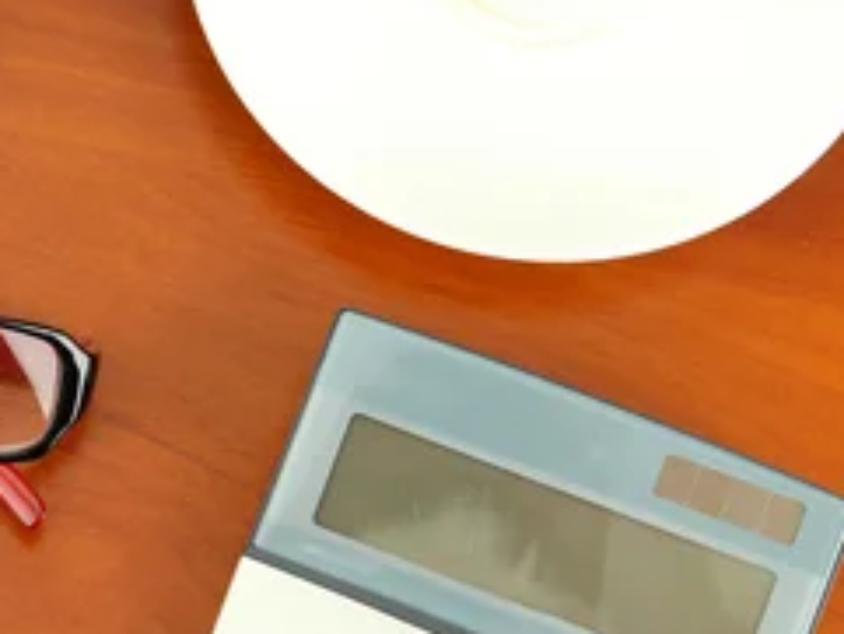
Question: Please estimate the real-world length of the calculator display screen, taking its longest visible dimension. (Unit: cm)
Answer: approx. 8.1 centimeters

